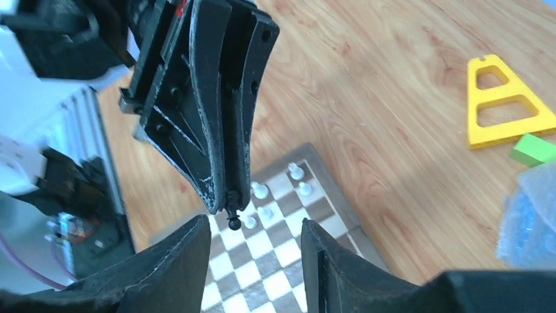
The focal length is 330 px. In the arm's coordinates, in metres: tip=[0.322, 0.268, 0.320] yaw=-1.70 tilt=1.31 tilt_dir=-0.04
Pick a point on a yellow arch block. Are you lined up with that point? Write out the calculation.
Yellow arch block: at (513, 92)
Spot straight below the gripper: (342, 292)
Error right in the picture ≈ 0.236 m
Error up in the picture ≈ 0.227 m
Picture right, in the arm's axes = (cos(yaw), sin(yaw)) = (cos(-1.70), sin(-1.70)) = (-0.129, -0.992)
Picture up, in the arm's axes = (-sin(yaw), cos(yaw)) = (0.992, -0.129)
Move = error right × picture right + error up × picture up = 0.236 × (-0.129, -0.992) + 0.227 × (0.992, -0.129) = (0.195, -0.263) m
Goal = tip + move = (0.322, 0.268) + (0.195, -0.263) = (0.517, 0.005) m
Length of the move = √(0.195² + (-0.263)²) = 0.327 m
Lined up (within 0.02 m)? 0.327 ≥ 0.02, so no
